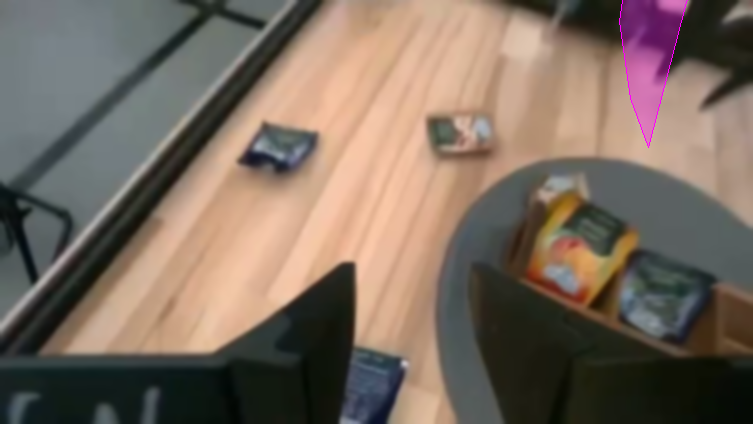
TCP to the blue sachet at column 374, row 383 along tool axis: 12.0 cm
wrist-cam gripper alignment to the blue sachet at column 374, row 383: left 1.4 cm and down 15.3 cm
